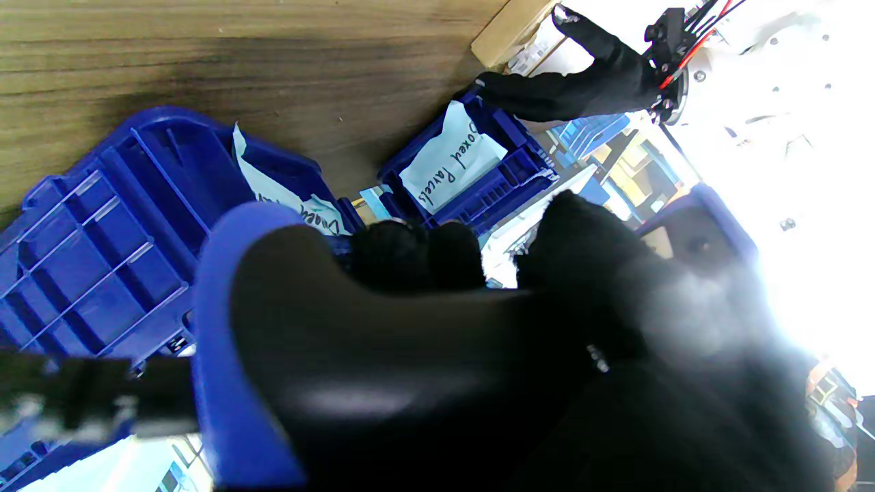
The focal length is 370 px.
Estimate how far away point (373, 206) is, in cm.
57.1
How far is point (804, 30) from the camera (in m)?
0.32
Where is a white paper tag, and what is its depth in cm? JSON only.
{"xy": [460, 154], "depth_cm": 47.9}
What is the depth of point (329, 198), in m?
0.36
